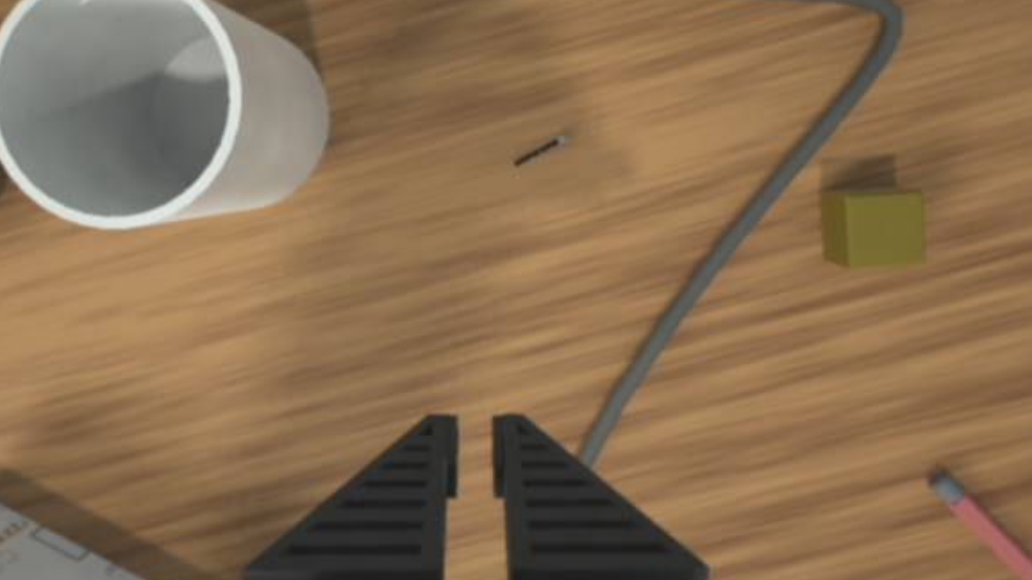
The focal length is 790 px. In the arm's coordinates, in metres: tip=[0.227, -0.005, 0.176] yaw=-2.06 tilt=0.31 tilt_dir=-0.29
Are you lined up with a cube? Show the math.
Cube: pixel (873, 227)
Where the gripper would land: (493, 334)
Offset right in the picture ≈ 0.130 m
Offset up in the picture ≈ 0.042 m
Picture right, in the arm's axes = (cos(yaw), sin(yaw)) = (cos(-2.06), sin(-2.06)) = (-0.470, -0.883)
Picture up, in the arm's axes = (-sin(yaw), cos(yaw)) = (0.883, -0.470)
Move = offset right * picture right + offset up * picture up = 0.130 * (-0.470, -0.883) + 0.042 * (0.883, -0.470) = (-0.024, -0.135) m
Target = tip + move = (0.227, -0.005) + (-0.024, -0.135) = (0.203, -0.140) m
Distance to move = sqrt((-0.024)^2 + (-0.135)^2) = 0.137 m
Lined up (within 0.02 m)? 0.137 >= 0.02, so no
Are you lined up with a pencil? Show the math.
Pencil: pixel (991, 534)
Where the gripper would land: (493, 334)
Offset right in the picture ≈ 0.180 m
Offset up in the picture ≈ -0.070 m
Picture right, in the arm's axes = (cos(yaw), sin(yaw)) = (cos(-2.06), sin(-2.06)) = (-0.470, -0.883)
Picture up, in the arm's axes = (-sin(yaw), cos(yaw)) = (0.883, -0.470)
Move = offset right * picture right + offset up * picture up = 0.180 * (-0.470, -0.883) + (-0.070) * (0.883, -0.470) = (-0.146, -0.126) m
Target = tip + move = (0.227, -0.005) + (-0.146, -0.126) = (0.081, -0.131) m
Distance to move = sqrt((-0.146)^2 + (-0.126)^2) = 0.193 m
Lined up (within 0.02 m)? 0.193 >= 0.02, so no
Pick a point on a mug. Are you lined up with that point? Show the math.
Mug: pixel (143, 90)
Where the gripper would land: (493, 334)
Offset right in the picture ≈ -0.128 m
Offset up in the picture ≈ 0.093 m
Picture right, in the arm's axes = (cos(yaw), sin(yaw)) = (cos(-2.06), sin(-2.06)) = (-0.470, -0.883)
Picture up, in the arm's axes = (-sin(yaw), cos(yaw)) = (0.883, -0.470)
Move = offset right * picture right + offset up * picture up = -0.128 * (-0.470, -0.883) + 0.093 * (0.883, -0.470) = (0.142, 0.069) m
Target = tip + move = (0.227, -0.005) + (0.142, 0.069) = (0.369, 0.064) m
Distance to move = sqrt(0.142^2 + 0.069^2) = 0.158 m
Lined up (within 0.02 m)? 0.158 >= 0.02, so no
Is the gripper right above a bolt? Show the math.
Bolt: pixel (541, 150)
Where the gripper would land: (493, 334)
Offset right in the picture ≈ 0.019 m
Offset up in the picture ≈ 0.069 m
Picture right, in the arm's axes = (cos(yaw), sin(yaw)) = (cos(-2.06), sin(-2.06)) = (-0.470, -0.883)
Picture up, in the arm's axes = (-sin(yaw), cos(yaw)) = (0.883, -0.470)
Move = offset right * picture right + offset up * picture up = 0.019 * (-0.470, -0.883) + 0.069 * (0.883, -0.470) = (0.052, -0.049) m
Target = tip + move = (0.227, -0.005) + (0.052, -0.049) = (0.279, -0.054) m
Distance to move = sqrt(0.052^2 + (-0.049)^2) = 0.071 m
Lined up (within 0.02 m)? 0.071 >= 0.02, so no
